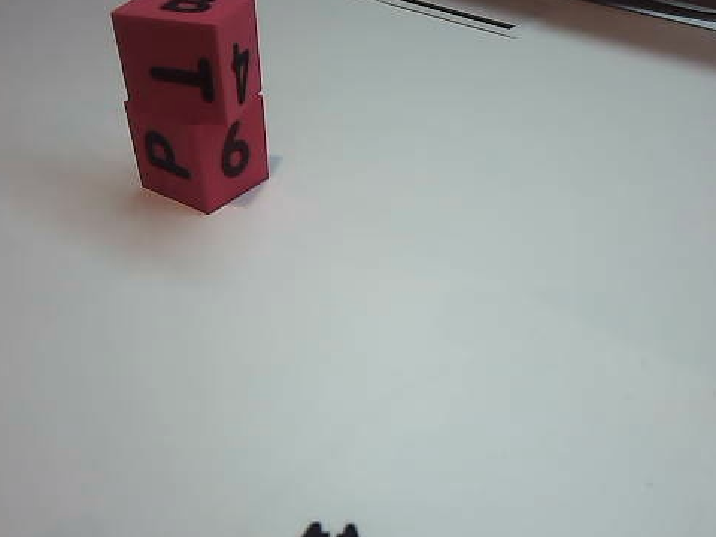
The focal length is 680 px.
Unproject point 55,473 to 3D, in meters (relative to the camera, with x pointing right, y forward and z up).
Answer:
(-0.104, 0.241, -0.071)

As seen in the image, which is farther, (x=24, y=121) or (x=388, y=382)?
(x=24, y=121)

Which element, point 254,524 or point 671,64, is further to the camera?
point 671,64

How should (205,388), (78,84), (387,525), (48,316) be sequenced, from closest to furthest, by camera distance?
(387,525), (205,388), (48,316), (78,84)

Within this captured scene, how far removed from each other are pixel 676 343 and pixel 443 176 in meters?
0.172

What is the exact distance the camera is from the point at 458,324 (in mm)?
306

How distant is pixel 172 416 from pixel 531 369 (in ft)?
0.481

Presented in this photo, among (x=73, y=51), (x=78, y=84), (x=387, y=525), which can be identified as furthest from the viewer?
(x=73, y=51)

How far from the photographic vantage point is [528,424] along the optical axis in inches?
10.23

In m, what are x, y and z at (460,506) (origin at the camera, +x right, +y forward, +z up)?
(0.035, 0.231, -0.082)

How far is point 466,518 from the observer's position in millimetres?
227

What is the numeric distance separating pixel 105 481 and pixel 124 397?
39mm

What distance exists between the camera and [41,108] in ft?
1.547

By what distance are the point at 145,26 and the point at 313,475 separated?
21.5 cm

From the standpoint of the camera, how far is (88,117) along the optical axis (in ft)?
1.520

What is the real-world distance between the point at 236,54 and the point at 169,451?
193 mm

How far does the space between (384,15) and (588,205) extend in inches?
13.73

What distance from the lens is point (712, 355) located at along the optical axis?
0.292 metres

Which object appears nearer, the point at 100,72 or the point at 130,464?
the point at 130,464

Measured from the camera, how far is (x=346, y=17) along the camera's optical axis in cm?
64.5

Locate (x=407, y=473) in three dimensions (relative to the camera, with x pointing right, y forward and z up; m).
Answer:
(0.018, 0.241, -0.074)

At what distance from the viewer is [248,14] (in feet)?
1.123

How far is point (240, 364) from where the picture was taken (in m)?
0.283
